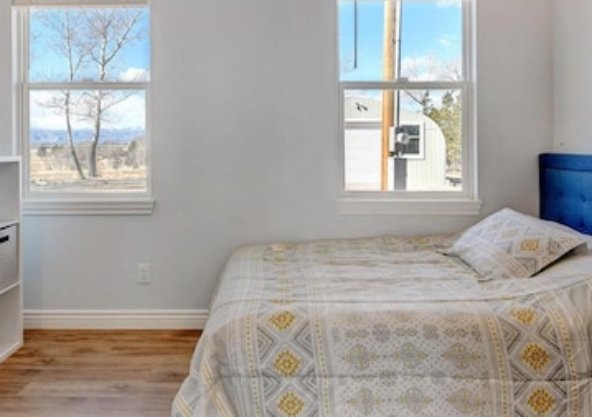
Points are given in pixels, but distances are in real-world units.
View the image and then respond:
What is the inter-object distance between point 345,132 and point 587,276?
162 cm

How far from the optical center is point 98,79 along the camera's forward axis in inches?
123

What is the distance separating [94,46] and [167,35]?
1.62 ft

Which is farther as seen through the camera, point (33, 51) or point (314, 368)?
point (33, 51)

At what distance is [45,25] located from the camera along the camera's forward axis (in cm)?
310

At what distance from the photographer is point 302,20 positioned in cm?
306

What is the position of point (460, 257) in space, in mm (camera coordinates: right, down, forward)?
(840, 243, 2669)

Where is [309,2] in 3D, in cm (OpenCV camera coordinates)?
(8, -128, 305)

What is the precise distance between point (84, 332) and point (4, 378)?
2.00 feet

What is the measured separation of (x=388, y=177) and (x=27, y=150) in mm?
2328

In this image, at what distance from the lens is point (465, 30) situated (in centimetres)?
320

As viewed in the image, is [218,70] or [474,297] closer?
[474,297]

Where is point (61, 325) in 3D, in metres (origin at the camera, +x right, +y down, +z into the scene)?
(-1.46, 0.72, 3.19)

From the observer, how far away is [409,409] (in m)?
1.83

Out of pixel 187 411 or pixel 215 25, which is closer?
pixel 187 411

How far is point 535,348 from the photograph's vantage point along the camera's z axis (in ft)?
6.03

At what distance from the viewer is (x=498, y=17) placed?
10.3ft

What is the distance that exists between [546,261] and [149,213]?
7.20ft

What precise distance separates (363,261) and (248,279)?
678 mm

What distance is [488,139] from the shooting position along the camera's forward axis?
3212 mm

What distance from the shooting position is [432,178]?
3298 mm
